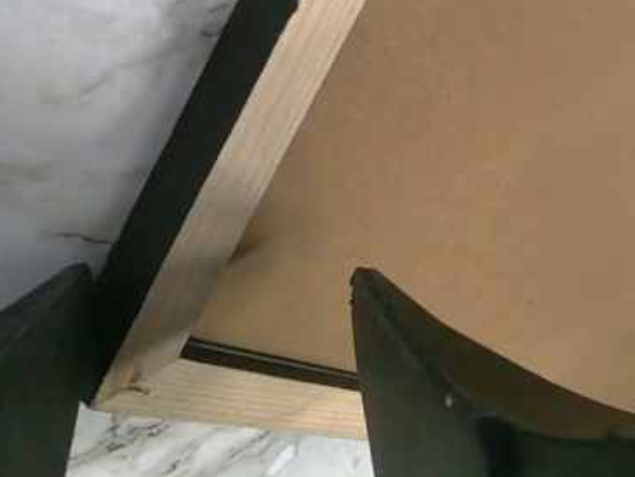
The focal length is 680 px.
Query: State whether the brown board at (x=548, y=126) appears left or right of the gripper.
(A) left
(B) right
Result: (B) right
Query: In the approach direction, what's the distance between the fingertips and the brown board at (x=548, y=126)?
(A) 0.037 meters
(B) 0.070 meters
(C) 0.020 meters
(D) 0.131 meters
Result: (B) 0.070 meters
